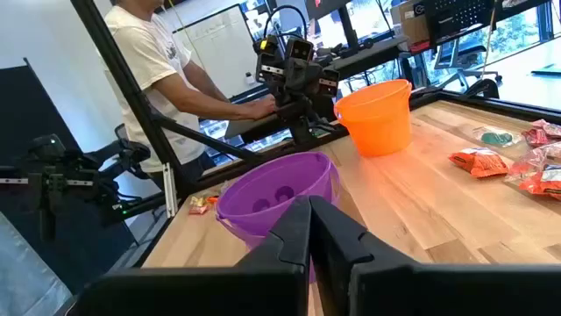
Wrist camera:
For the orange bucket located at (372,113), the width is 117 mm.
Taking depth into account, the orange-wrapped candy located at (479,161) and the orange bucket located at (372,113) are 189 mm apart.
Of the orange bucket located at (372,113) and the orange-wrapped candy located at (479,161), the shallower in depth is the orange-wrapped candy.
